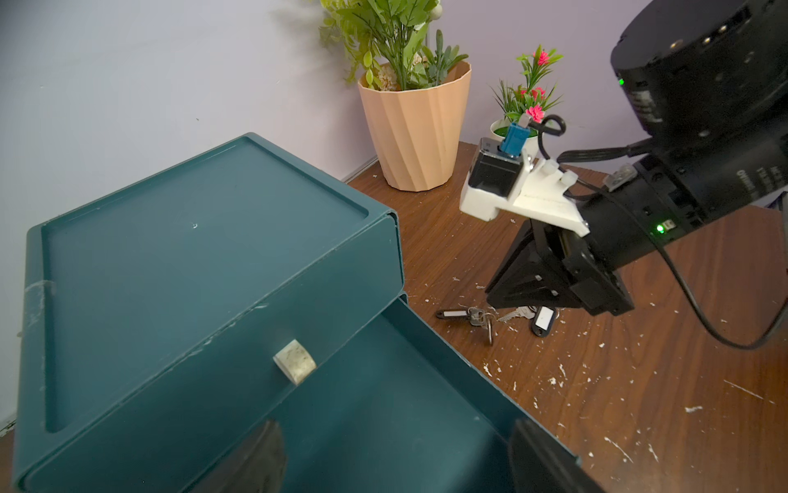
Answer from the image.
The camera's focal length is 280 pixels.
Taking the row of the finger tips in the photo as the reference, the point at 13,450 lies below it.
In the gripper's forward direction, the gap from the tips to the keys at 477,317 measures 23.7 cm.
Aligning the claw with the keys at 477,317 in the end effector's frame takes 11.1 cm to the right and 13.3 cm down.
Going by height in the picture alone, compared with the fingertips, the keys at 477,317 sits higher.
